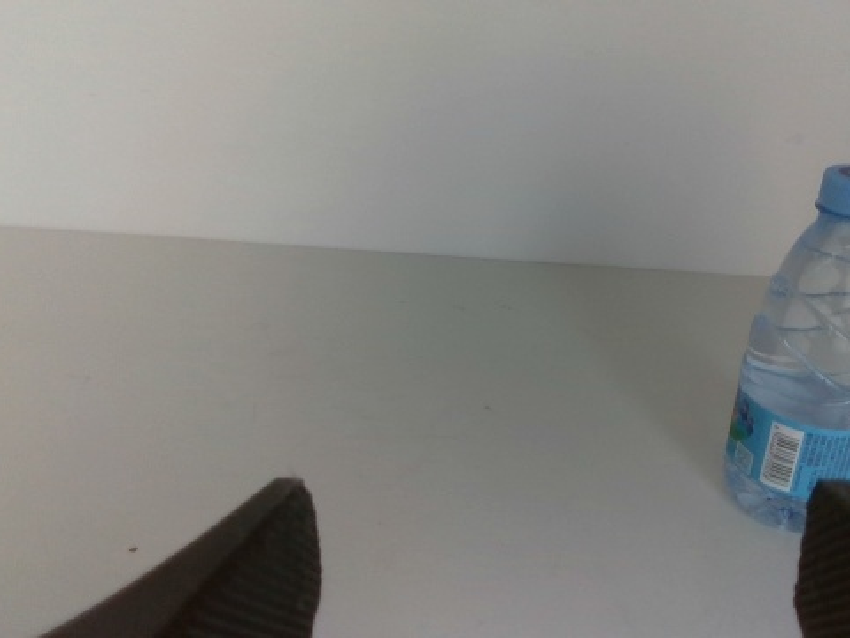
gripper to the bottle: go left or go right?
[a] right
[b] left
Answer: a
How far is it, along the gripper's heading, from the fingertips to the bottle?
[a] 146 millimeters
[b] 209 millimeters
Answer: b
